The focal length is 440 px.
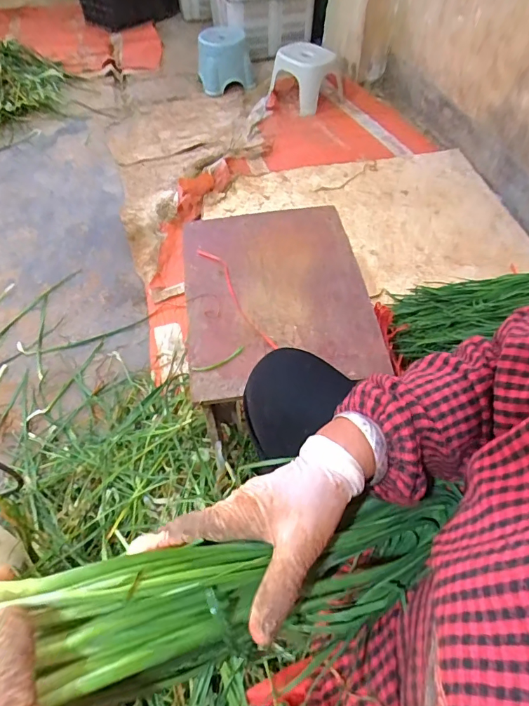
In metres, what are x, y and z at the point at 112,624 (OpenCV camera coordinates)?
(-0.089, 0.160, 0.261)

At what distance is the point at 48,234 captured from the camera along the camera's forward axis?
1.61 meters

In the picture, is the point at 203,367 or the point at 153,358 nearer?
the point at 203,367

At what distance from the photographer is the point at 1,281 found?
143.5 centimetres

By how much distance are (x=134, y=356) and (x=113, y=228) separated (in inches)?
28.23

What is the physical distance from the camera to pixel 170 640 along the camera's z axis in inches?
10.47

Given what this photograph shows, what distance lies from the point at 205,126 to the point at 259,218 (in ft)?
5.37

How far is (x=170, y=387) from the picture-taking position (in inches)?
42.80

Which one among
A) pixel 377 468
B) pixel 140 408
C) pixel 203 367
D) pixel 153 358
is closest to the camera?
pixel 377 468

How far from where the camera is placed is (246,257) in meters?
0.90

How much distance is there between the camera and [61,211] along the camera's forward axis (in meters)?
1.71

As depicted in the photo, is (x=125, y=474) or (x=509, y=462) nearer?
(x=509, y=462)

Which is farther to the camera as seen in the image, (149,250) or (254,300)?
(149,250)

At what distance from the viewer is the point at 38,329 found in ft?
4.16

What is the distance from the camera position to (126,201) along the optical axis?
170.3cm

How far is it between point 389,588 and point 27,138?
8.591 ft

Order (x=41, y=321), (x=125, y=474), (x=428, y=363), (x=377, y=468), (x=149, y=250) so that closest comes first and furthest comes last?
1. (x=377, y=468)
2. (x=428, y=363)
3. (x=125, y=474)
4. (x=41, y=321)
5. (x=149, y=250)

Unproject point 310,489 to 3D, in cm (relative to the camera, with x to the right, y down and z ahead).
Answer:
(3.3, 9.7, 31.6)

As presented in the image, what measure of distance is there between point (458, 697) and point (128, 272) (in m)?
1.40

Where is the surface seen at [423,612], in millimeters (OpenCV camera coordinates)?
(121, 198, 339)

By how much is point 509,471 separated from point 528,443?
0.02m

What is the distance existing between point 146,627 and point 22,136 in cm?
260.6

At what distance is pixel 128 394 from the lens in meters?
1.09
